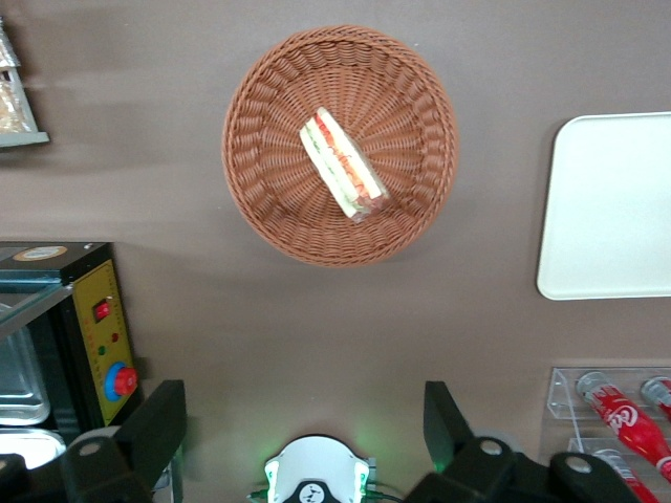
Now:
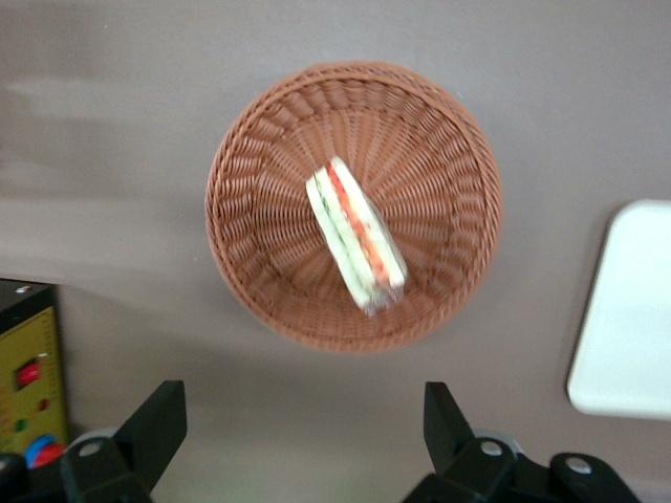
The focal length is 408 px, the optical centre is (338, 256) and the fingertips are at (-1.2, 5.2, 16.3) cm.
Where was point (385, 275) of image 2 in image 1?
[366, 191]
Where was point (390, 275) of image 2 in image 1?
[369, 190]
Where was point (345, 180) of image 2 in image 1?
[329, 124]
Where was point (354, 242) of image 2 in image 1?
[341, 170]
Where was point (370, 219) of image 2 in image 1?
[352, 151]
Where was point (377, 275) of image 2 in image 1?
[360, 192]
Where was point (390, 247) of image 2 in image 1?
[370, 172]
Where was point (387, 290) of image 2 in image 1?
[369, 203]
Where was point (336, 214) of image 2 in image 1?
[325, 152]
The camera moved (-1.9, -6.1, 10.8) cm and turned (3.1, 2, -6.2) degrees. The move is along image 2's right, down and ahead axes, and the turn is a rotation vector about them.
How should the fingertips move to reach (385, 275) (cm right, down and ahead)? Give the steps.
In image 1: (366, 191)
Lens distortion: small
Corrected for the turn = (366, 191) rotated by (-3.1, -2, 6.2) degrees = (357, 216)
Shift in y = 216 - 275 = -59 px
Pixels from centre = 216 - 256 = -40 px
Depth = (focal length * move down - pixels from centre * move ahead) / shift = (408 * (-6.1) - (-40) * 10.8) / (-59) = (-2488.8 - (-432)) / (-59) = -2056.8 / (-59) = 34.9 cm
Right of the camera = (x - centre x) * depth / focal length = (385 - 338) * 34.9 / 408 = 4.0 cm
Down from the camera = (y - centre y) * depth / focal length = (275 - 256) * 34.9 / 408 = 1.6 cm
From the fingertips = (right, down, depth) - fingertips = (4.0, 1.6, 34.9) - (-1.2, 5.2, 16.3) = (5.2, -3.6, 18.6) cm
Would the fingertips close on that exact spot? no
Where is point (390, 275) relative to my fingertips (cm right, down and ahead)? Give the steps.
In image 1: (369, 190)
Lens distortion: small
Corrected for the turn = (369, 190) rotated by (-3.1, -2, 6.2) degrees = (360, 215)
Shift in y = 215 - 275 = -60 px
Pixels from centre = 215 - 256 = -41 px
Depth = (focal length * move down - pixels from centre * move ahead) / shift = (408 * (-6.1) - (-41) * 10.8) / (-60) = (-2488.8 - (-442.8)) / (-60) = -2046 / (-60) = 34.1 cm
Right of the camera = (x - centre x) * depth / focal length = (390 - 338) * 34.1 / 408 = 4.3 cm
Down from the camera = (y - centre y) * depth / focal length = (275 - 256) * 34.1 / 408 = 1.6 cm
From the fingertips = (right, down, depth) - fingertips = (4.3, 1.6, 34.1) - (-1.2, 5.2, 16.3) = (5.5, -3.6, 17.8) cm
Would the fingertips close on that exact spot? no
